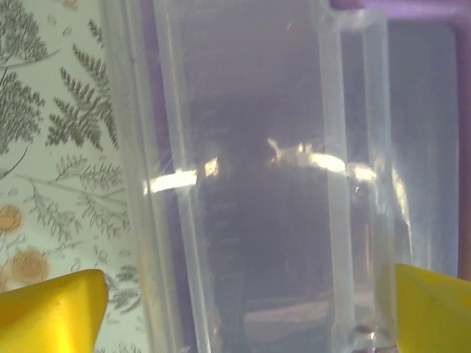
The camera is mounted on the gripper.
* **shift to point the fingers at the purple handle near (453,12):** 6 inches right and 3 inches up.
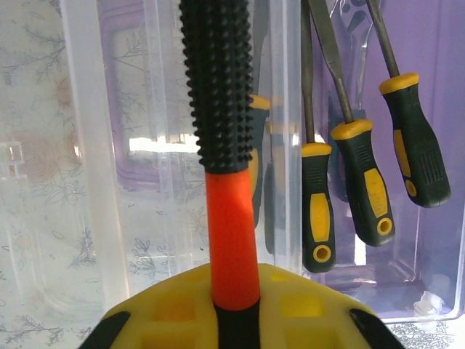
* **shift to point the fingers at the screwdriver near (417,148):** 3 inches right and 1 inch up.
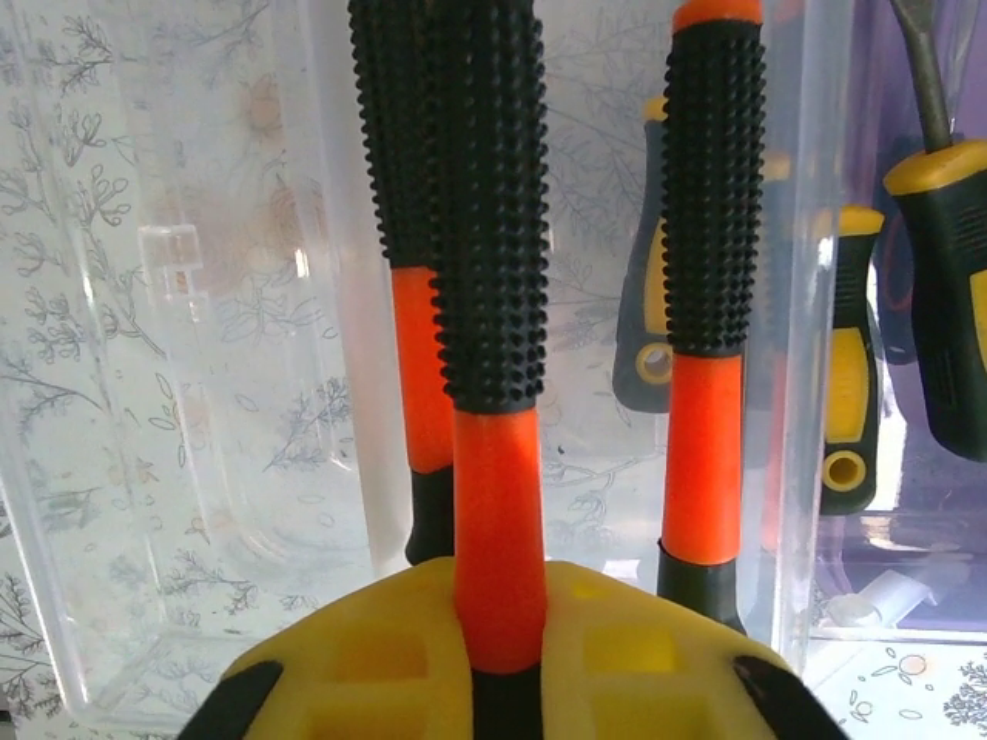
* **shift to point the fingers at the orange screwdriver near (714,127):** 1 inch right and 3 inches up.
